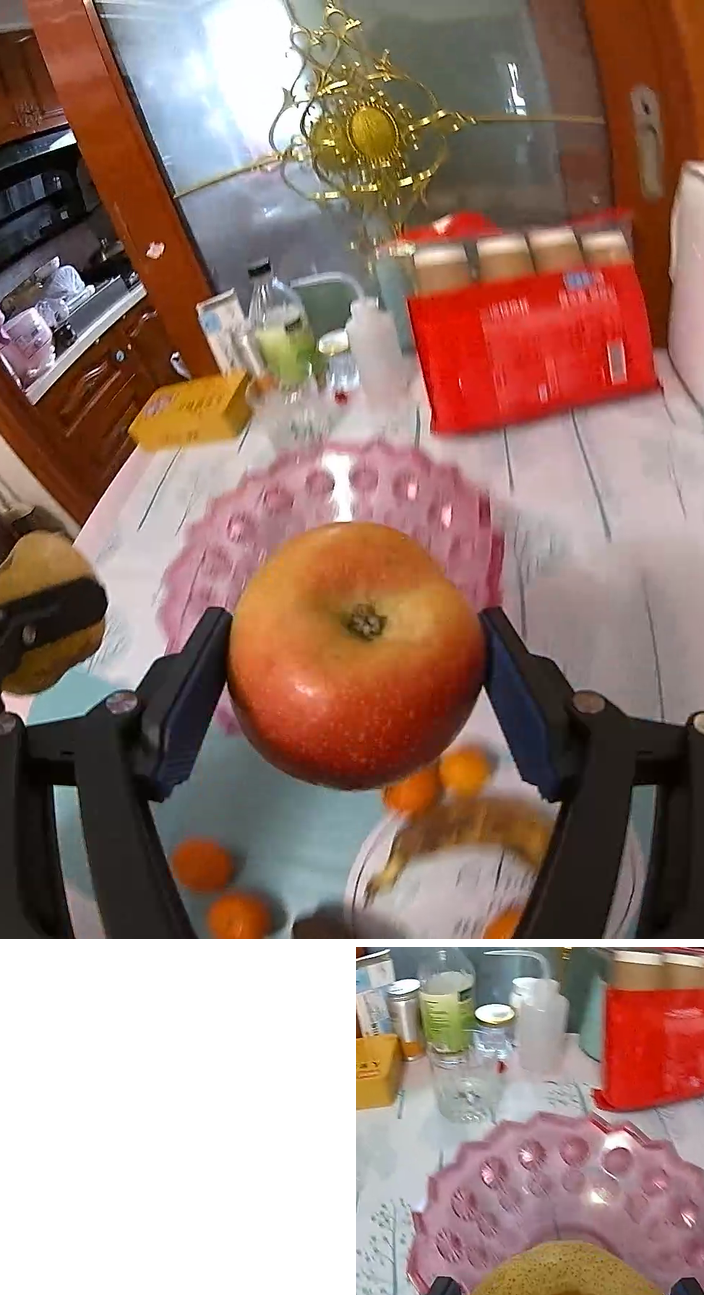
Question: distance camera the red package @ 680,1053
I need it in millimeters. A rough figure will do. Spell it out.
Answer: Four hundred fifty-seven millimetres

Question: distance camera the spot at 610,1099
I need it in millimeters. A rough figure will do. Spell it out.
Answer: Four hundred eighty millimetres

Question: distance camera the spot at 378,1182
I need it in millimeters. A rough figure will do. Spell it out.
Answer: Four hundred three millimetres

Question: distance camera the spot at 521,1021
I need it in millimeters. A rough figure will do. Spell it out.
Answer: Five hundred five millimetres

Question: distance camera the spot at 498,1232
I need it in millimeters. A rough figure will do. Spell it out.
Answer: Three hundred fifty millimetres

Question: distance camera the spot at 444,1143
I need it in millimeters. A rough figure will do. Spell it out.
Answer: Four hundred forty-five millimetres

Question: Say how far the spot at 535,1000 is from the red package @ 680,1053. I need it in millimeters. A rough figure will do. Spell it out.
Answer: One hundred ninety-three millimetres

